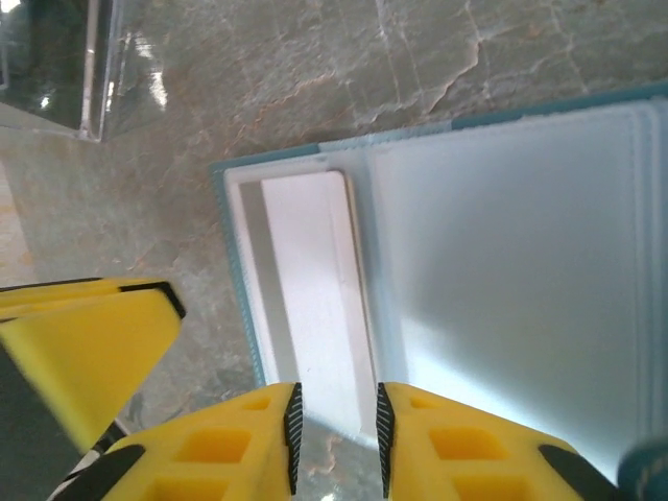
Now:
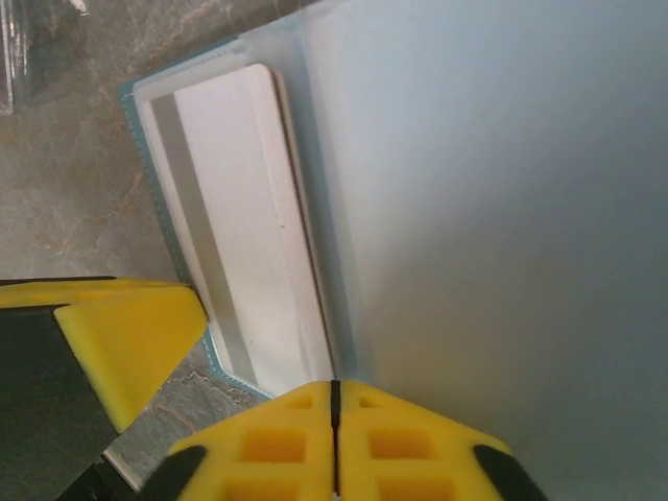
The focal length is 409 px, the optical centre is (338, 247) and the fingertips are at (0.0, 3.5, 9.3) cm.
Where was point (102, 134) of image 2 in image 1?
[197, 169]
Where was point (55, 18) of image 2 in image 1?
[164, 68]
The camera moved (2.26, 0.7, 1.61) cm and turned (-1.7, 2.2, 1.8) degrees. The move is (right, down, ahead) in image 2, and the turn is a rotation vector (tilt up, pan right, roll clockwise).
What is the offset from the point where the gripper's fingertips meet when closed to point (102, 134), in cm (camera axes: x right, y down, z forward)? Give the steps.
Match in image 1: (197, 169)
Lens distortion: small
Corrected for the turn = (197, 169) rotated by (1.7, -2.2, -1.8) degrees = (176, 160)
Shift in x = 176 - 102 = 74 px
Pixels from centre = 176 - 338 = -162 px
Depth = (focal length * move right - pixels from centre * move ahead) / shift = (409 * 2.26 - (-162) * 1.61) / 74 = (924.34 - (-260.82)) / 74 = 1185.16 / 74 = 16.0 cm
Right of the camera = (x - centre x) * depth / focal length = (102 - 338) * 16.0 / 409 = -9.2 cm
Down from the camera = (y - centre y) * depth / focal length = (134 - 247) * 16.0 / 409 = -4.4 cm
From the fingertips = (right, down, depth) - fingertips = (-9.2, -4.4, 16.0) - (0.0, 3.5, 9.3) = (-9.2, -7.9, 6.7) cm
Between the fingers? no
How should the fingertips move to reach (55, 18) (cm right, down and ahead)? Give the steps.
Match in image 1: (164, 68)
Lens distortion: small
Corrected for the turn = (164, 68) rotated by (1.7, -2.2, -1.8) degrees = (137, 56)
Shift in x = 137 - 55 = 82 px
Pixels from centre = 137 - 338 = -201 px
Depth = (focal length * move right - pixels from centre * move ahead) / shift = (409 * 2.26 - (-201) * 1.61) / 82 = (924.34 - (-323.61)) / 82 = 1247.95 / 82 = 15.2 cm
Right of the camera = (x - centre x) * depth / focal length = (55 - 338) * 15.2 / 409 = -10.5 cm
Down from the camera = (y - centre y) * depth / focal length = (18 - 247) * 15.2 / 409 = -8.5 cm
From the fingertips = (right, down, depth) - fingertips = (-10.5, -8.5, 15.2) - (0.0, 3.5, 9.3) = (-10.5, -12.0, 5.9) cm
Between the fingers? no
